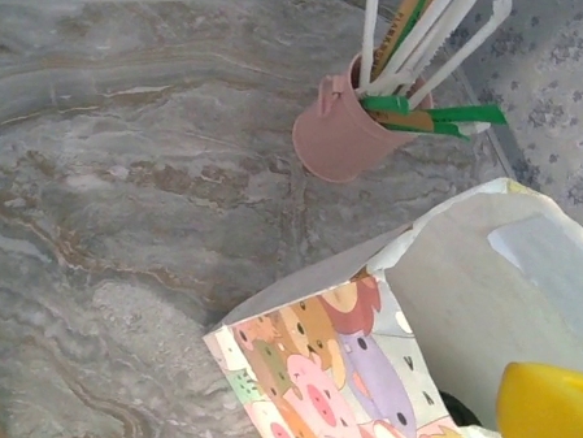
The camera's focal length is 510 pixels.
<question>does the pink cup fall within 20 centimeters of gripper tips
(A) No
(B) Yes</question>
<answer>A</answer>
